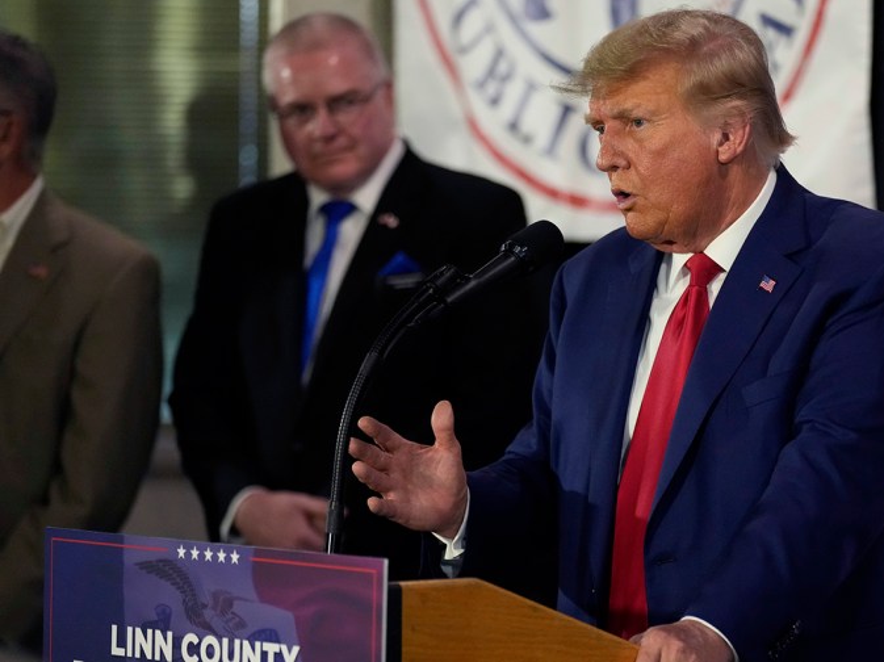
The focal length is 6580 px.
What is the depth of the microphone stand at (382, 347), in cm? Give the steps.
Opposite edges: (457, 268), (324, 550)
True span across the view ≈ 31.0 cm
Apparent span = √((457 − 324)² + (550 − 268)²) = 312 px
Distance from the camera = focal length × true span / apparent span = 6580 × 31.0 / 312 = 653.8 cm
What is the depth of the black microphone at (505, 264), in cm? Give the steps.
Opposite edges: (446, 302), (560, 230)
True span across the view ≈ 13.7 cm
Apparent span = √((560 − 446)² + (302 − 230)²) = 135 px
Distance from the camera = focal length × true span / apparent span = 6580 × 13.7 / 135 = 667.7 cm
